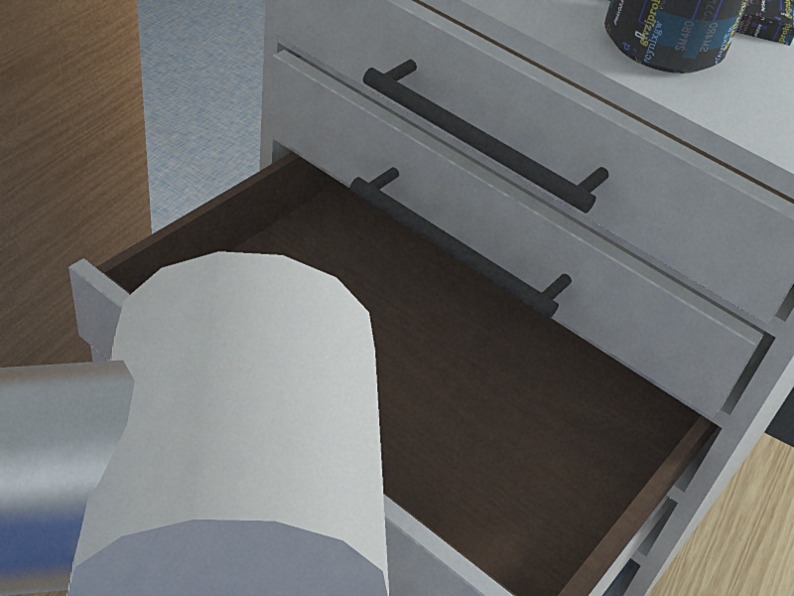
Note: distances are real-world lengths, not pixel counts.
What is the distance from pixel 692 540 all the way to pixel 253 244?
0.46 meters

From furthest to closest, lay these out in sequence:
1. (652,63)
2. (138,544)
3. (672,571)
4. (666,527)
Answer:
(672,571) → (666,527) → (652,63) → (138,544)

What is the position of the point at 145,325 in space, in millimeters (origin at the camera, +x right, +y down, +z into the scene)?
(-88, 10, 349)

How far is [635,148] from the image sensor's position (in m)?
0.55

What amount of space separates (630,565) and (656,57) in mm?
424

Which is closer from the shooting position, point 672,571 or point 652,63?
point 652,63

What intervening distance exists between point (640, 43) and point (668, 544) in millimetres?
362

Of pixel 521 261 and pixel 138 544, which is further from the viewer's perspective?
pixel 521 261

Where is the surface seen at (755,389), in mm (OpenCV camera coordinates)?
(214, 55, 595)

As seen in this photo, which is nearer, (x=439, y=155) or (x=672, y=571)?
(x=439, y=155)

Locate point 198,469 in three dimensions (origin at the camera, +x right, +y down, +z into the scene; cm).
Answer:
(-5.9, 5.1, 29.5)

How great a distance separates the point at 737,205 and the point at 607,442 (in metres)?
0.23

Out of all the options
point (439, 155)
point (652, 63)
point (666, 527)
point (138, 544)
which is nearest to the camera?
point (138, 544)

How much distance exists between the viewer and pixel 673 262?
572 mm

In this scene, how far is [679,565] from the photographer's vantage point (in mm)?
856

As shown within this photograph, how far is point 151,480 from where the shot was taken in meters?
0.30

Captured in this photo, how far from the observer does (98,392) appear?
32.8cm

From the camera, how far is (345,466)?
0.32 m

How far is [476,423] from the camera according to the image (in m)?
0.69

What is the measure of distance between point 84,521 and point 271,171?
0.49 metres

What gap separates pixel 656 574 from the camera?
2.433 feet

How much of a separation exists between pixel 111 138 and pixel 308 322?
89.6 cm

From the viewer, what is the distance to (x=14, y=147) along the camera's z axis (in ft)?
3.38
